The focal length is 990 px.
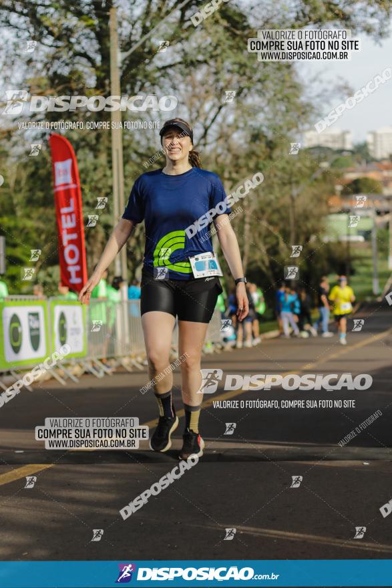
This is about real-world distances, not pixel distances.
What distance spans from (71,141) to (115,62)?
11.6 feet

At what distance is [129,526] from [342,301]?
50.9ft

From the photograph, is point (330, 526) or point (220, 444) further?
point (220, 444)

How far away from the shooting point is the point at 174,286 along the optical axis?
5.75 meters

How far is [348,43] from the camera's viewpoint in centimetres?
771

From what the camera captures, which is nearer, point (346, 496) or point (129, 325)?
point (346, 496)

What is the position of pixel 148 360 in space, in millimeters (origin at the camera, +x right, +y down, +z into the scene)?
(-279, 391, 5797)

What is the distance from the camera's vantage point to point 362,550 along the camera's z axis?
13.1 ft

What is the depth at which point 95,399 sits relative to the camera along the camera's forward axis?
10914 millimetres

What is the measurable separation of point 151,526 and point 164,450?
162 centimetres

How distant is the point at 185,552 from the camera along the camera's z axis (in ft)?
13.1

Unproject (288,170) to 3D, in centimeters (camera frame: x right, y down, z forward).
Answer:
(197, -265, 2108)

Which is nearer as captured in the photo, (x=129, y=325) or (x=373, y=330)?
(x=129, y=325)

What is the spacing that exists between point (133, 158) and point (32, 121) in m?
2.69

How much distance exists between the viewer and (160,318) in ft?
18.7

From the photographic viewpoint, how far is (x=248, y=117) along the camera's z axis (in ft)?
61.6

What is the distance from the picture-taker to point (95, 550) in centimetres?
406

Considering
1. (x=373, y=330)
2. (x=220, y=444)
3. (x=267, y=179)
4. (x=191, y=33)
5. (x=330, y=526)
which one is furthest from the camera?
(x=373, y=330)

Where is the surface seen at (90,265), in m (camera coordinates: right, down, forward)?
(-2.20, -0.59, 20.56)

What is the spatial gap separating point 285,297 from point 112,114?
1219cm

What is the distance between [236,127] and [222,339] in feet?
14.9

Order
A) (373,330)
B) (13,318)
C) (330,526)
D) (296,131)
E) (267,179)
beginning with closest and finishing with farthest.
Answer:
1. (330,526)
2. (13,318)
3. (296,131)
4. (267,179)
5. (373,330)

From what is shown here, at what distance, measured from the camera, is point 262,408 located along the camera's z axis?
356 inches
